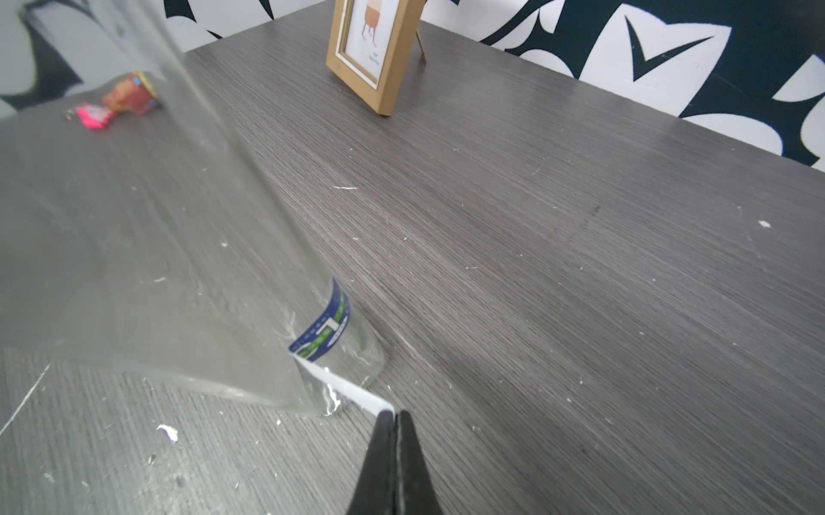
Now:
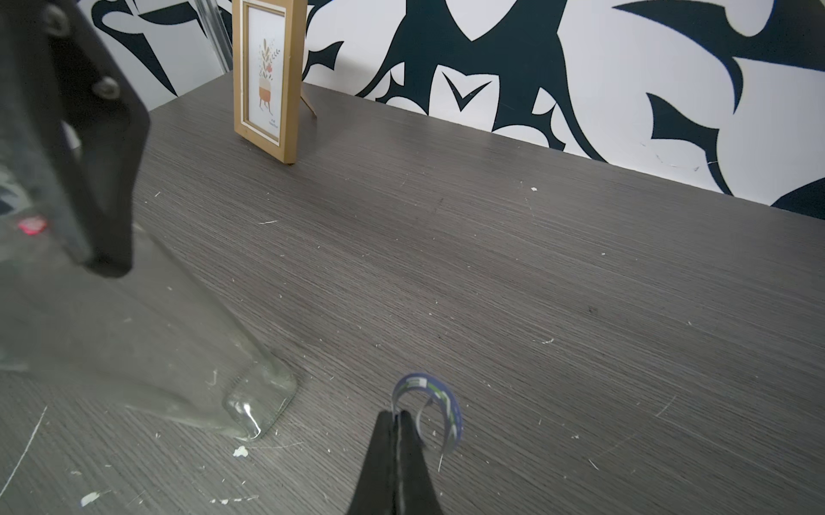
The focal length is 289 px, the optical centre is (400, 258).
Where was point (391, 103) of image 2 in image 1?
[527, 57]
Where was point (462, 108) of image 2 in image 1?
[638, 77]
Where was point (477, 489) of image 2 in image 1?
out of view
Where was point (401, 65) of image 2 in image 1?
[558, 3]
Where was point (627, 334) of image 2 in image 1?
out of view
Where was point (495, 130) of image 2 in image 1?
[688, 117]
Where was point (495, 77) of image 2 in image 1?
[724, 31]
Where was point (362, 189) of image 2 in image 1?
[475, 167]
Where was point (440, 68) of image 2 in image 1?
[623, 10]
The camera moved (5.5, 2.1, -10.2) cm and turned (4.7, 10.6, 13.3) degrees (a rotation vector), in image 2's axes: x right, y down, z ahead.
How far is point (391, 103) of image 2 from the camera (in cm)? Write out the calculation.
Same point in image 1: (527, 57)
Lens distortion: small, but non-square pixels can throw off triangulation
Depth ≈ 56.7 cm
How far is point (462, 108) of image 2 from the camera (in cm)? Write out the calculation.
Same point in image 1: (638, 77)
Lens distortion: small, but non-square pixels can throw off triangulation
Depth ≈ 49.8 cm
